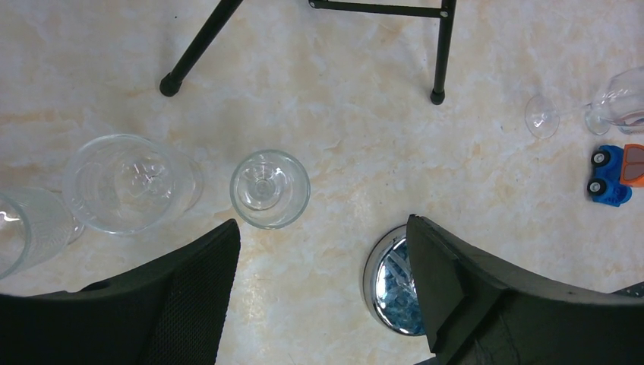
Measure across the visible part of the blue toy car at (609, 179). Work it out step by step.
Real span ≈ 9.6 cm
Edge pixels: (609, 145), (609, 204)
Apparent span = 204 - 145 = 59 px
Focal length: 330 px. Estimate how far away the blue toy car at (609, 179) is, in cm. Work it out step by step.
Distance from the camera = focal length * real span / apparent span = 330 * 9.6 / 59 = 53.7 cm
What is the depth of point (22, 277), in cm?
31.8
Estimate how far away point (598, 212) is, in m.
0.55
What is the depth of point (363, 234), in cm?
42.3
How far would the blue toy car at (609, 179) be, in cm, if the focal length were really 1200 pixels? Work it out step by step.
Distance from the camera = focal length * real span / apparent span = 1200 * 9.6 / 59 = 195.3 cm
